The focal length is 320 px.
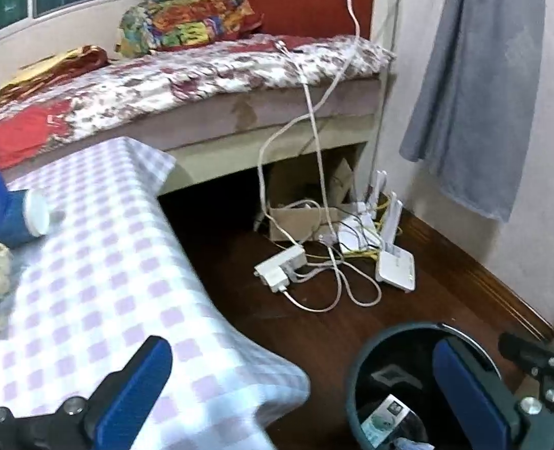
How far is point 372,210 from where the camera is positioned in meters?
1.007

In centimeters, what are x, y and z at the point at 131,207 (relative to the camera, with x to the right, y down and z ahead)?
(-15.4, -2.1, 30.7)

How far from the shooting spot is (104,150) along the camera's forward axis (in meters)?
0.452

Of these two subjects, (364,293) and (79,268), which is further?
(364,293)

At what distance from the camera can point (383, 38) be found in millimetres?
750

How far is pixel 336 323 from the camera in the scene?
0.704 meters

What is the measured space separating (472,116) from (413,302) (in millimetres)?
493

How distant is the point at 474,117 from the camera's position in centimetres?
47.9

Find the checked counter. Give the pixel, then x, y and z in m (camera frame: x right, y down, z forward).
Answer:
(104, 269), at (-0.147, 0.035, 0.235)

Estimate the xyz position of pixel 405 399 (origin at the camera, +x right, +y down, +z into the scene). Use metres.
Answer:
(0.249, 0.338, 0.505)

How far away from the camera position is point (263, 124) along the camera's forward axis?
2.296 ft

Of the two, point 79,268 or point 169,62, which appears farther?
point 169,62

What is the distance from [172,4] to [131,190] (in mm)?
1324

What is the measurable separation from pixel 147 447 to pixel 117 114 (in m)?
0.547

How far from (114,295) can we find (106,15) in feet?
7.062

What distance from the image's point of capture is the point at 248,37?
1230 mm

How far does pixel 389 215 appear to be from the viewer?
0.863 meters

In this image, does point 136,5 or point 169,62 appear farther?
point 136,5
